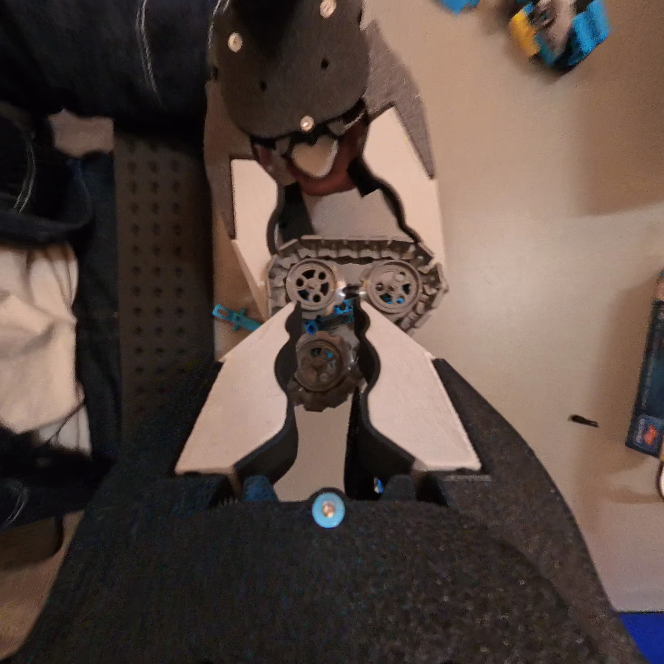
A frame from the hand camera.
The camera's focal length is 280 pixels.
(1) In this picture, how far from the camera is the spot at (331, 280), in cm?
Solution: 16.4 cm
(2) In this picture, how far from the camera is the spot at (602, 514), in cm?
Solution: 28.9 cm
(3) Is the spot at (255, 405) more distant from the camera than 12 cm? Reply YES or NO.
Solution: NO
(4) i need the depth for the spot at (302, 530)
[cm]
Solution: 4.9 cm
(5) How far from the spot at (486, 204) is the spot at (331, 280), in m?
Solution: 0.223 m
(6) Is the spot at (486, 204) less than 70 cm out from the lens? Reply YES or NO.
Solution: YES
